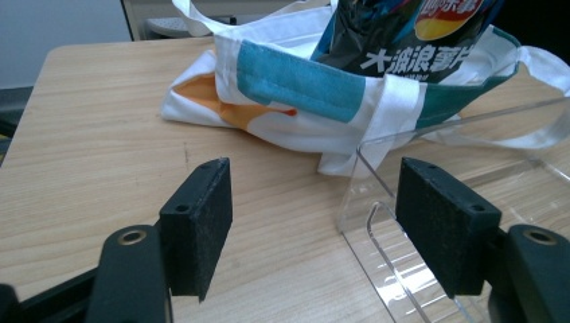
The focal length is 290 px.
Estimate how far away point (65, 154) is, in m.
0.265
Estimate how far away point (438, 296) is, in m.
0.197
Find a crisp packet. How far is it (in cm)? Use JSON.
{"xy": [409, 38], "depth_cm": 22.4}
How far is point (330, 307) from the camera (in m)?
0.186
